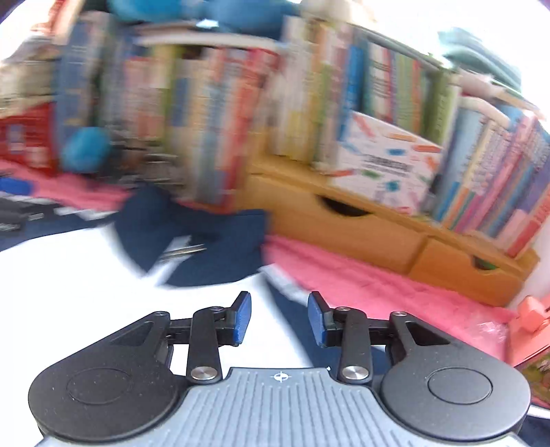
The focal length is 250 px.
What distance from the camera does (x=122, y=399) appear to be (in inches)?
1.62

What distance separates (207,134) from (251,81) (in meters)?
0.10

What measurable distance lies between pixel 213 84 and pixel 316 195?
20.0cm

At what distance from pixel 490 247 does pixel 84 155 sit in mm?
618

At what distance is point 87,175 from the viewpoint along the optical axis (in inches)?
11.80

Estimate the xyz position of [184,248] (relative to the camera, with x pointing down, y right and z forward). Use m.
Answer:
(0.010, -0.086, 0.220)

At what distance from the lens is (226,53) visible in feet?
0.88

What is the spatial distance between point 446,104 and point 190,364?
0.38 meters

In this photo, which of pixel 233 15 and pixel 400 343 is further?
pixel 233 15

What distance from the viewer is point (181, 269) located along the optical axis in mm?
200

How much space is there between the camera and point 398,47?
25.5 centimetres

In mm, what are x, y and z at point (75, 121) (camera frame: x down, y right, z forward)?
(-184, -330, 288)

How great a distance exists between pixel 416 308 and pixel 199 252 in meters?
0.22

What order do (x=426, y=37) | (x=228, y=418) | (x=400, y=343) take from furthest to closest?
(x=426, y=37)
(x=400, y=343)
(x=228, y=418)

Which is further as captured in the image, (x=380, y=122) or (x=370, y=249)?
(x=370, y=249)

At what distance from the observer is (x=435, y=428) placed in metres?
0.03

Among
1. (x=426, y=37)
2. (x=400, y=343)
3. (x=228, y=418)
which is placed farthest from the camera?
(x=426, y=37)

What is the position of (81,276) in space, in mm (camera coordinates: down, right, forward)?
(32, -159, 161)

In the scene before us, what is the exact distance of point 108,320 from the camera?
14.2 centimetres

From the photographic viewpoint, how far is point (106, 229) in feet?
0.68

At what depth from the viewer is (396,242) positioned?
0.31 meters

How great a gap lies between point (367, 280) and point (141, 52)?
0.42 m

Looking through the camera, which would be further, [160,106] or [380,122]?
[160,106]
